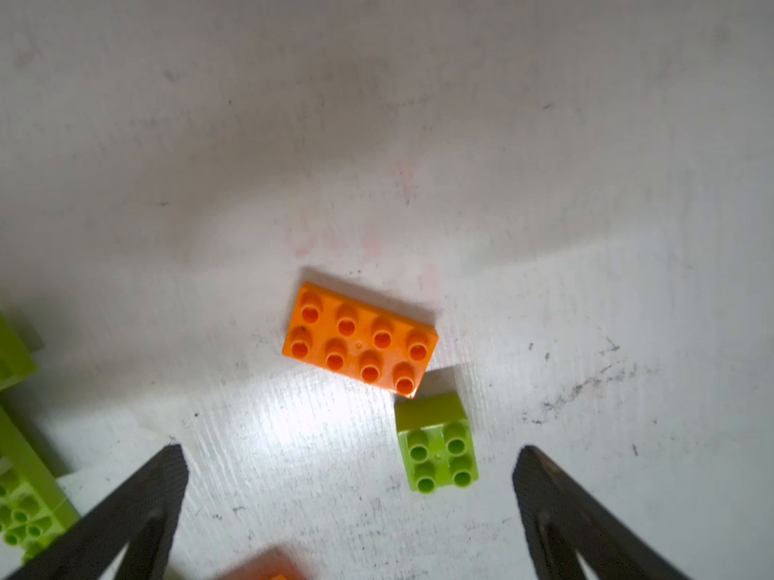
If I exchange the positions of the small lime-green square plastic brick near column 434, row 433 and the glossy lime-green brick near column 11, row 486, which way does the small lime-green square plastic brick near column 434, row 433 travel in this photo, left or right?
left
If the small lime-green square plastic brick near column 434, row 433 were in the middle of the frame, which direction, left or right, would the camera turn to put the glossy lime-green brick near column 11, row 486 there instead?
left
